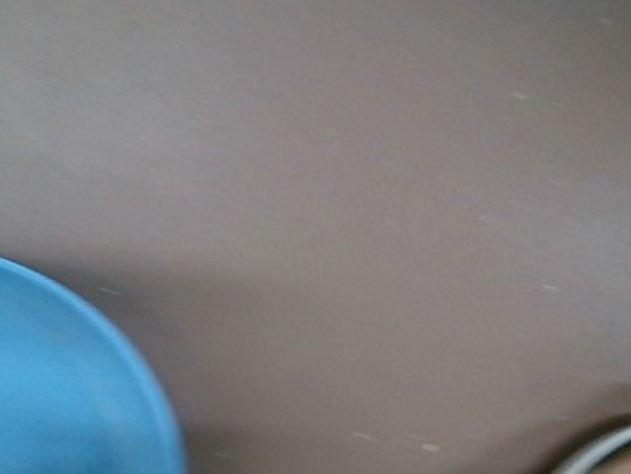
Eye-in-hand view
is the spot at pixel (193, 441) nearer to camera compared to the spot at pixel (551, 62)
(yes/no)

yes

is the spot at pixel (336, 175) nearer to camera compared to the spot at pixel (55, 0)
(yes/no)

no

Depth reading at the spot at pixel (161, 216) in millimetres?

278 mm

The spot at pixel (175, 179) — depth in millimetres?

280 mm

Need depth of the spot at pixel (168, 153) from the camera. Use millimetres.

278 mm

